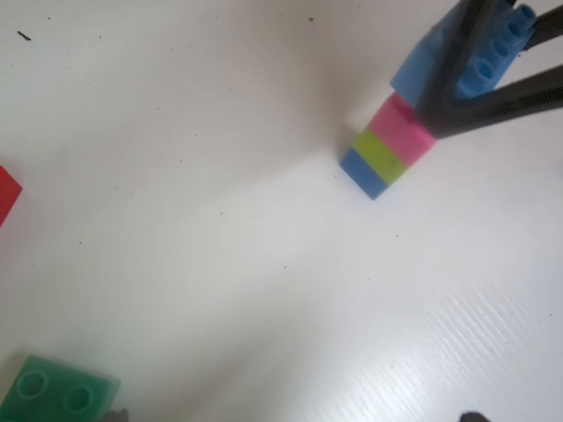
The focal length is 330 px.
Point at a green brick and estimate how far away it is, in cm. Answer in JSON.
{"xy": [370, 147], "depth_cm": 18.2}
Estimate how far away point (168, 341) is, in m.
0.15
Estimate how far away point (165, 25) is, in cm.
20.5
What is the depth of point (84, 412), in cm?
11.9
